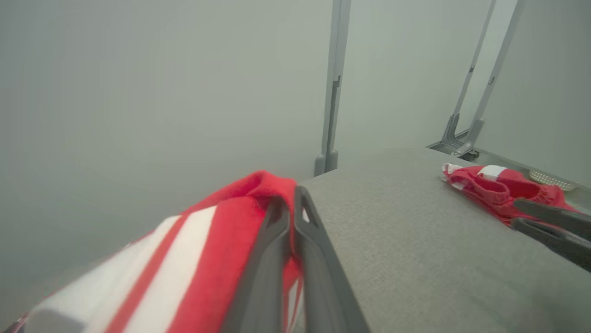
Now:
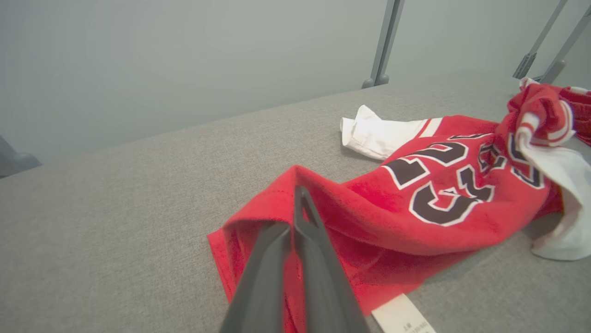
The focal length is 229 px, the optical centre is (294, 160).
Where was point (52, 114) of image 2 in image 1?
out of view
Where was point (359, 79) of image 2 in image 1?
[312, 156]
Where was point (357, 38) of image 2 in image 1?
[303, 123]
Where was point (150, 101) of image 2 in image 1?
[92, 206]
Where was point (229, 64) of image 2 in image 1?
[179, 162]
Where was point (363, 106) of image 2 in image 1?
hidden
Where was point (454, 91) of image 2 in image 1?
[390, 178]
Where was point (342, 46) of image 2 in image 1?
[290, 131]
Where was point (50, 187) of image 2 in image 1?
out of view
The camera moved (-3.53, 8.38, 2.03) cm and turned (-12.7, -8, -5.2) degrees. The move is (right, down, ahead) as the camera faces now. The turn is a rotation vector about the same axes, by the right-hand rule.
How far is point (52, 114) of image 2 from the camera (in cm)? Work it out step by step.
In image 1: out of view, so can't triangulate
Depth ≈ 43.4 cm
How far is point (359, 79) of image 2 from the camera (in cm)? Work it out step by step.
In image 1: (312, 156)
Lens distortion: small
Without the rotation = (312, 156) rotated by (12.7, 8, 5.2) degrees = (349, 107)
Parallax in y = 107 − 79 = 28 px
Pixels from centre = 107 − 160 = -53 px
Depth = (focal length × move down − pixels from centre × move ahead) ÷ parallax = (229 × 8.38 − (-53) × 2.03) ÷ 28 = (1919.02 − (-107.59)) ÷ 28 = 2026.61 ÷ 28 = 72.4 cm
